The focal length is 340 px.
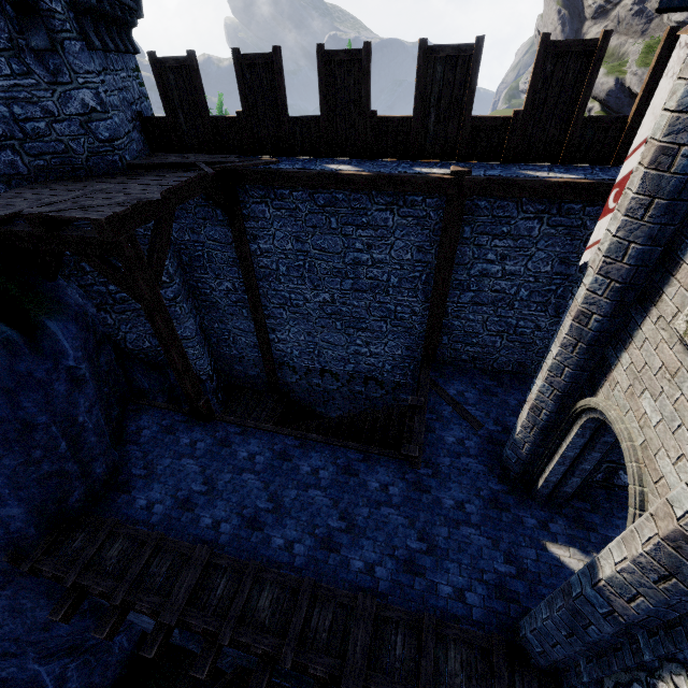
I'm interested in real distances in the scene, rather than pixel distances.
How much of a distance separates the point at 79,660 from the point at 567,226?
573 inches

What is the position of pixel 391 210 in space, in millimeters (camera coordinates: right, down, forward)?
(1049, -2936, 7547)

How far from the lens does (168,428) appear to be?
8.39m

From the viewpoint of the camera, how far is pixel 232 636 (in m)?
5.29

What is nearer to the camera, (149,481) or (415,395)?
(149,481)

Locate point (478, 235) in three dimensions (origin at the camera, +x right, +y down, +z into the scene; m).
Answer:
(2.91, -2.33, 7.42)

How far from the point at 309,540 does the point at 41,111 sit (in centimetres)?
929

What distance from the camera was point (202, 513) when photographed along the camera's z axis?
22.3ft

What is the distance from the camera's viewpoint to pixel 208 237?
30.2ft

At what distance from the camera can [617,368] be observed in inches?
179

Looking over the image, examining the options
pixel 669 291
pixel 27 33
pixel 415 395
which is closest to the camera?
pixel 669 291

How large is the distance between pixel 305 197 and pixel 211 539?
24.0 feet

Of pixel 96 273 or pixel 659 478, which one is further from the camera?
pixel 96 273

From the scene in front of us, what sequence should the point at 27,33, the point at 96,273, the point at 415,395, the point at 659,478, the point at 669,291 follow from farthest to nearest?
the point at 415,395 → the point at 96,273 → the point at 27,33 → the point at 669,291 → the point at 659,478

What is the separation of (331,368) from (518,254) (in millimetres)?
6246

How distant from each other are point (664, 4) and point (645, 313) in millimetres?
3643

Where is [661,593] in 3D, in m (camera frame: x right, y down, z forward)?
(2.60, 2.05, 2.82)

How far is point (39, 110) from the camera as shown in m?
6.29

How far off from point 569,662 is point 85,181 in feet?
36.2

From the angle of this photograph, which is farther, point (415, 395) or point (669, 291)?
point (415, 395)

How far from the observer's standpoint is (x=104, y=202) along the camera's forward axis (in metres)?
5.61

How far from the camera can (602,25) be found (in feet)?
192

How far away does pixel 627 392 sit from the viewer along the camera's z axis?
425 cm
